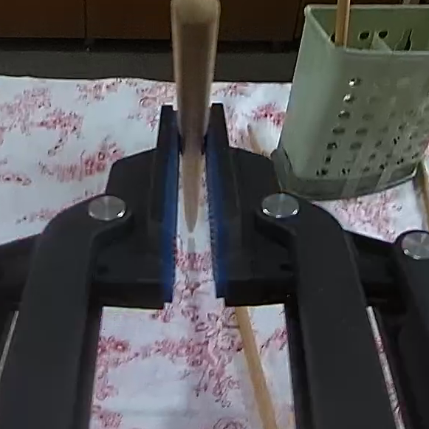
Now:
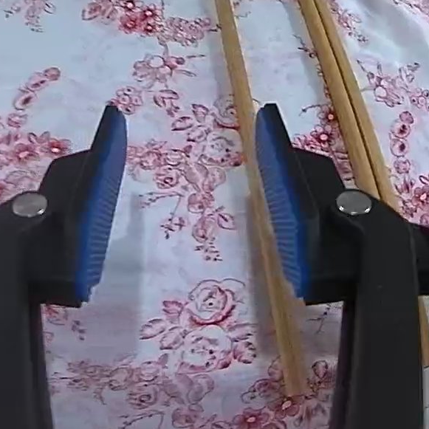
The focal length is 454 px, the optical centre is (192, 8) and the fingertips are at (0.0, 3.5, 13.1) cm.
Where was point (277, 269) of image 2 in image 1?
[265, 396]
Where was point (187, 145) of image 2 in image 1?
[206, 340]
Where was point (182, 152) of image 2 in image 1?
[202, 344]
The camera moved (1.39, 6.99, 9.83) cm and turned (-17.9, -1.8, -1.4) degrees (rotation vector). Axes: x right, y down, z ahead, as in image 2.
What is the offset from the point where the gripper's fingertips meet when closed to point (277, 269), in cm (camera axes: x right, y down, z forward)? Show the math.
Same point in image 1: (265, 396)
Lens distortion: too large to triangulate
Depth by eye ≈ 13.9 cm
Right of the camera ≈ 3.0 cm
Down from the camera ≈ 9.2 cm
Offset = (right, down, depth) - fingertips = (3.0, 9.2, 13.9) - (0.0, 3.5, 13.1) = (3.0, 5.7, 0.8) cm
Would closing now pinch that exact spot? no
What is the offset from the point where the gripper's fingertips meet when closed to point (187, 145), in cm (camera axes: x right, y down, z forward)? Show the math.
Same point in image 1: (206, 340)
Lens distortion: large, but it has little effect on this depth
Without the rotation = (206, 340) rotated by (17.9, 1.8, 1.4) degrees = (212, 159)
Parallax in x = 212 - 187 = 25 px
Pixels from centre = 212 - 192 = 20 px
Depth = (focal length * move right - pixels from centre * move ahead) / parallax = (454 * 1.39 - 20 * 9.83) / 25 = (631.06 - 196.6) / 25 = 434.46 / 25 = 17.4 cm
Right of the camera = (x - centre x) * depth / focal length = (187 - 192) * 17.4 / 454 = -0.2 cm
Down from the camera = (y - centre y) * depth / focal length = (145 - 8) * 17.4 / 454 = 5.3 cm
Offset = (right, down, depth) - fingertips = (-0.2, 5.3, 17.4) - (0.0, 3.5, 13.1) = (-0.2, 1.8, 4.3) cm
Would closing now pinch that exact spot? no
